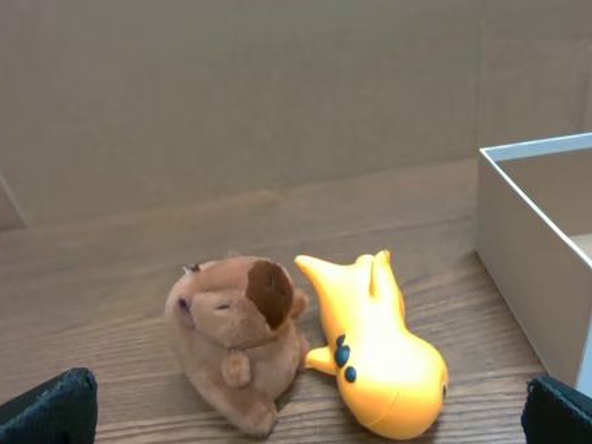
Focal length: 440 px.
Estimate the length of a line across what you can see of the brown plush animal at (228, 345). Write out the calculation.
True size ~ 9.4 cm
Endpoints: (203, 395), (271, 262)
Apparent size = sqrt((271 - 203)**2 + (395 - 262)**2) = 149 px
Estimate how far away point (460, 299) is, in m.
0.36
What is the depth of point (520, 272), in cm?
30.9
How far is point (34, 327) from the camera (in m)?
0.42
